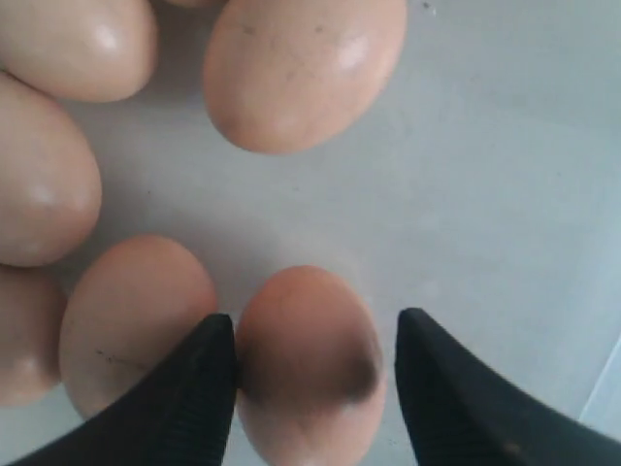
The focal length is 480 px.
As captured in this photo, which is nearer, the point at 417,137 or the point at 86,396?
the point at 86,396

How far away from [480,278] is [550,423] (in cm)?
9.4

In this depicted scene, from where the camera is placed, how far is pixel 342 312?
121mm

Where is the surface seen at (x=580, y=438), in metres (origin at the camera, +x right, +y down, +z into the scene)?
(0.037, 0.030, 0.065)

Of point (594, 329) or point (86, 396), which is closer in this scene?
point (86, 396)

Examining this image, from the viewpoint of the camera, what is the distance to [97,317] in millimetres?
120

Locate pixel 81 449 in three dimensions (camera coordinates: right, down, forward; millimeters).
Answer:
(-31, 32, 65)

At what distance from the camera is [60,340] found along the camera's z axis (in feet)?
0.417

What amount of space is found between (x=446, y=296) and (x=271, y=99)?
9.3cm

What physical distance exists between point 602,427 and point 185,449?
158 mm

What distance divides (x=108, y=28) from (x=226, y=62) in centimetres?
3.2

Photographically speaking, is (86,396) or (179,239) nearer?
(86,396)

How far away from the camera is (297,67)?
0.106 metres

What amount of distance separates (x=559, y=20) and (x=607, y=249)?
2.89 inches

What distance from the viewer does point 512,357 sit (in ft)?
0.542

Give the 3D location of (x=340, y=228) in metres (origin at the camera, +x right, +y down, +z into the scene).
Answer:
(0.010, 0.005, 0.159)

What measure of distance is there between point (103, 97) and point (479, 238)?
121 millimetres

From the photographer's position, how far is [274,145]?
0.387 ft

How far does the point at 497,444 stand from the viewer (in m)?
0.064

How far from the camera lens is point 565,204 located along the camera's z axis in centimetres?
15.4

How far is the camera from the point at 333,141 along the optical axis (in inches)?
6.03
